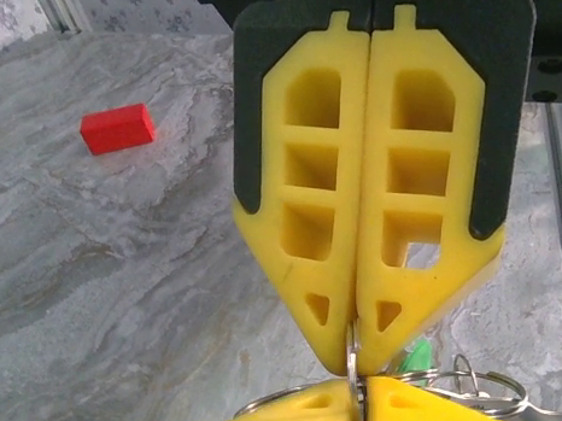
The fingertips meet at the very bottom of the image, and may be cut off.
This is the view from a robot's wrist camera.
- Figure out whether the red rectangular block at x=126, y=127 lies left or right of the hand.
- left
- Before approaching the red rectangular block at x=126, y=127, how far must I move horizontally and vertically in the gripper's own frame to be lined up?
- 0.222m to the left, 0.037m down
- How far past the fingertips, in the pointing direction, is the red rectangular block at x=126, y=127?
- 0.380m
